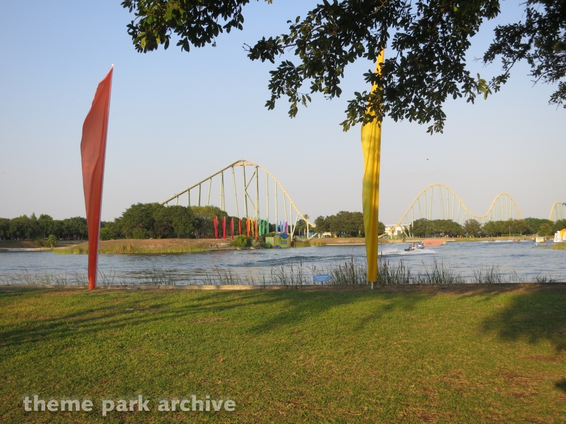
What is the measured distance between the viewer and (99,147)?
8820mm

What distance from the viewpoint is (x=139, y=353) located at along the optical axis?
4668 millimetres

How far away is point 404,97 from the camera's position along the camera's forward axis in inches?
200

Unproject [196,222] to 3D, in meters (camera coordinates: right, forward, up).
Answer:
(-11.13, 62.53, -1.32)

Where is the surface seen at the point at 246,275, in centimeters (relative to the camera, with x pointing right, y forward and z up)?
(-118, 1558, -205)

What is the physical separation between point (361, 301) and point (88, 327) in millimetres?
4188

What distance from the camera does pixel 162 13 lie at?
372 centimetres

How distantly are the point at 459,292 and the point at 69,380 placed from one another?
7124 millimetres

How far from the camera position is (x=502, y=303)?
750 centimetres

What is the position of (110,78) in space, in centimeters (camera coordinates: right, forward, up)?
(-323, 909, 250)

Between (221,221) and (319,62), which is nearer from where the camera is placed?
(319,62)

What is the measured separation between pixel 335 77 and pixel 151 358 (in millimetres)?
3239

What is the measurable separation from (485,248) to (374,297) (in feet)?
134

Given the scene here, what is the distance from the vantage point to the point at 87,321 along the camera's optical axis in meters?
6.33

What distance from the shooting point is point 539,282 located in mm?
10703

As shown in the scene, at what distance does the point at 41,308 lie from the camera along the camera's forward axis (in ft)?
24.3

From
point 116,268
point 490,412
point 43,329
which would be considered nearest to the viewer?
point 490,412

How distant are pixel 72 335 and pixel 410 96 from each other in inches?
178

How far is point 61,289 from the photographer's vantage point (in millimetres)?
10281

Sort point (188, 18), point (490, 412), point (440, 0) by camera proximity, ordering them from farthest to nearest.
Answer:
point (440, 0) > point (188, 18) > point (490, 412)

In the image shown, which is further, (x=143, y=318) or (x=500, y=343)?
(x=143, y=318)

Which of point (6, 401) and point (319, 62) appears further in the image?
point (319, 62)

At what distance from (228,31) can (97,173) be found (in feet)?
18.1
